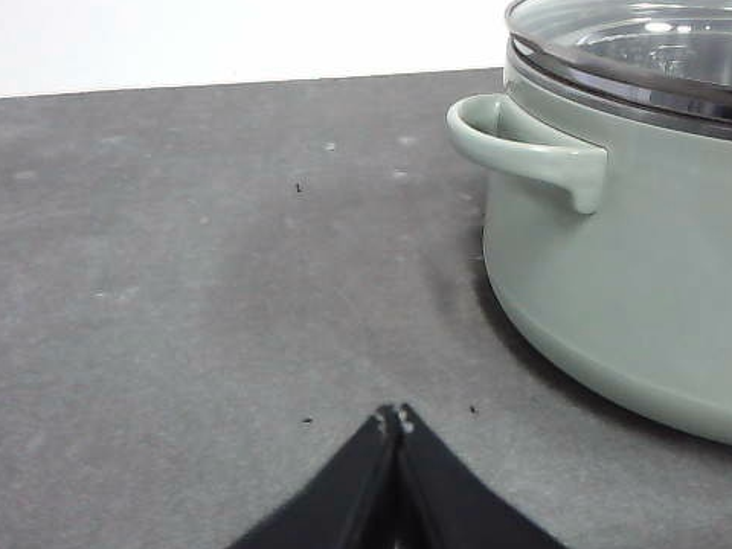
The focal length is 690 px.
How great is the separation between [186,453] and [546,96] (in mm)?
203

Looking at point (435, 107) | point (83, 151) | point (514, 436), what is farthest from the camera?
point (435, 107)

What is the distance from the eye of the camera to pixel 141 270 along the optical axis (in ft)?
1.392

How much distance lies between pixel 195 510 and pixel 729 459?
0.212 metres

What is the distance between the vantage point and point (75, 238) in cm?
46.4

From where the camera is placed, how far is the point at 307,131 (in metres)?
0.622

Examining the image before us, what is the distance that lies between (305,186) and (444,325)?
20.3 centimetres

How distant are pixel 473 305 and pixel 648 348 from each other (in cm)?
13.2

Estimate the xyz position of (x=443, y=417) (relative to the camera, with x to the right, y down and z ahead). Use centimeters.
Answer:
(3.4, 6.3, 30.2)

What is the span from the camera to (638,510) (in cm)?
25.4

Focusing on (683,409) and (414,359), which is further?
(414,359)

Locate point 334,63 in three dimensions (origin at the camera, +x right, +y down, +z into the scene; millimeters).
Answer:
(-34, -236, 780)

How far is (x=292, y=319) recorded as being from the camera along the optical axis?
37.2cm

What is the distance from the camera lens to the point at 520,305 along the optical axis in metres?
0.304

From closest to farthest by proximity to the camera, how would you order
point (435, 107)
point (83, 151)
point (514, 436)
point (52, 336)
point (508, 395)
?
point (514, 436), point (508, 395), point (52, 336), point (83, 151), point (435, 107)

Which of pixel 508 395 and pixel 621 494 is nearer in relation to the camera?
pixel 621 494

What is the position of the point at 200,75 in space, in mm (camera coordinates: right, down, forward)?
(-180, -217, 771)

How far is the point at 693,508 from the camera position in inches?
9.98

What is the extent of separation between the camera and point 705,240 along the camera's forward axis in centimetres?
22.2

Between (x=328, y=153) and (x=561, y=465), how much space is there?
1.201 ft

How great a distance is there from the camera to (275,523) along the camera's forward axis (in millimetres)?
87

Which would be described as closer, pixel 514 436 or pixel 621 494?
pixel 621 494

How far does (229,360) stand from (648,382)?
19.5cm
